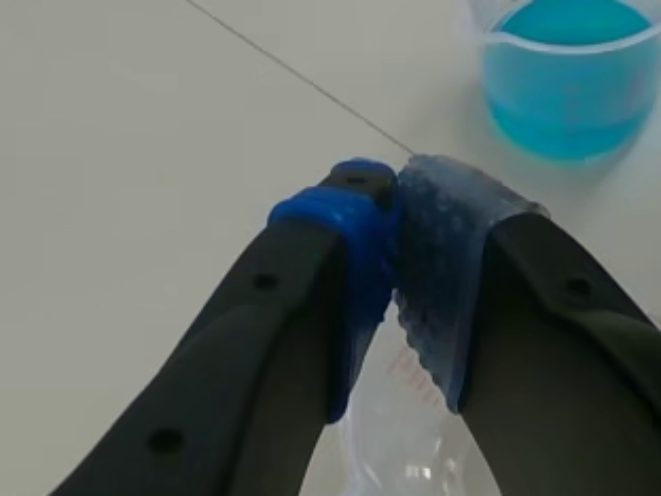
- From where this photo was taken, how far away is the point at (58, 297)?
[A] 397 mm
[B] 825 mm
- [A]
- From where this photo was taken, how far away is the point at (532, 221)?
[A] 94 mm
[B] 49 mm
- [A]
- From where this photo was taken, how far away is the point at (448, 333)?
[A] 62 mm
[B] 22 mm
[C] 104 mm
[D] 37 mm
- [C]
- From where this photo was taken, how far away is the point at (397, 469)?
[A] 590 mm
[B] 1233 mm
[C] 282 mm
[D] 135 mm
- [C]
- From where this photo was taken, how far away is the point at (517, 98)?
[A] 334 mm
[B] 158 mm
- [A]
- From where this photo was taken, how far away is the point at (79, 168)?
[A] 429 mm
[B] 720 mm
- [A]
